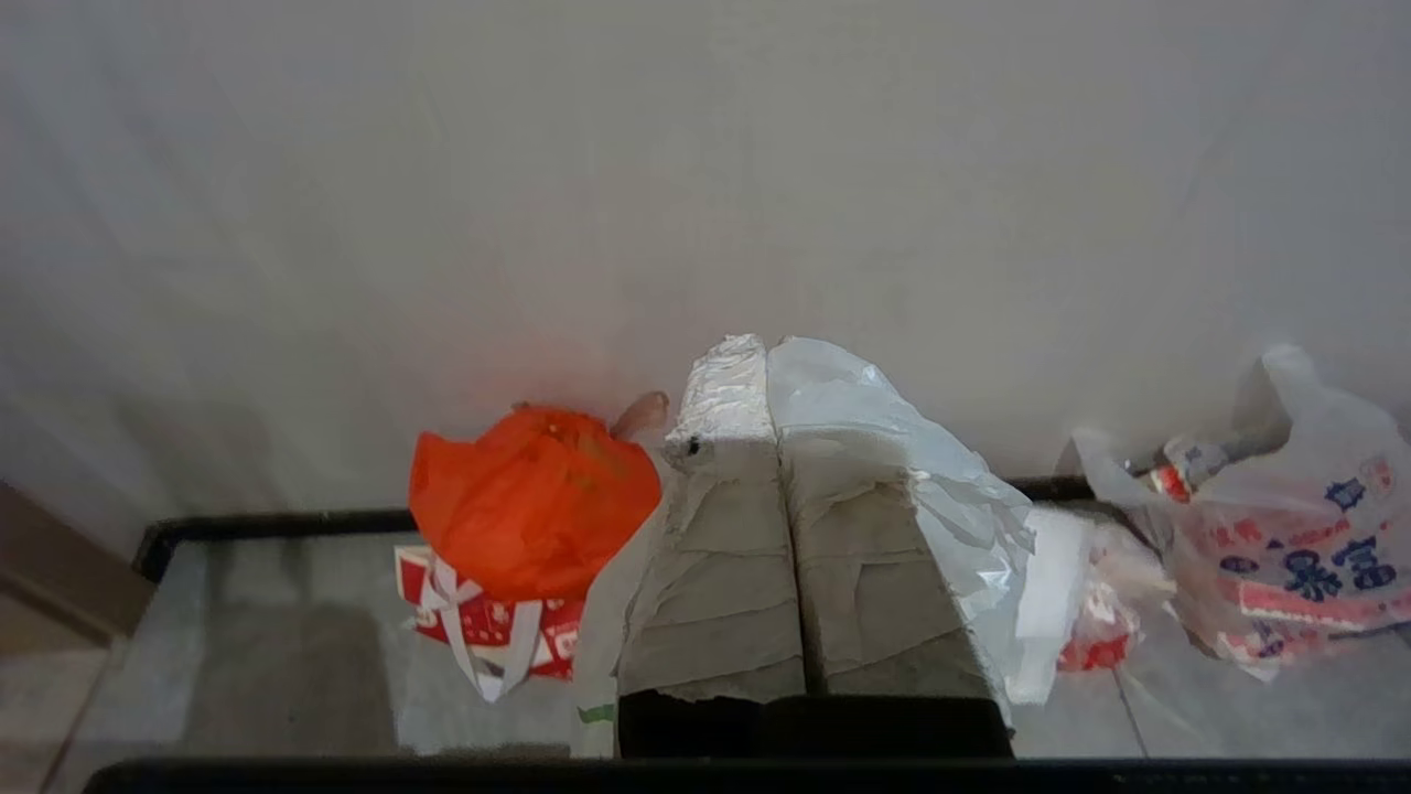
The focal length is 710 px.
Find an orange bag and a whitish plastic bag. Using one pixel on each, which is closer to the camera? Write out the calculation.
Orange bag: at (536, 494), depth ≈ 66.2 cm
Whitish plastic bag: at (1285, 555), depth ≈ 73.6 cm
Depths: 66.2 < 73.6
Closer to the camera: orange bag
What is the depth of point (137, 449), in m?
0.83
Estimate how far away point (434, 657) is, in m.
0.86
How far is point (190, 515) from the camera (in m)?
0.95
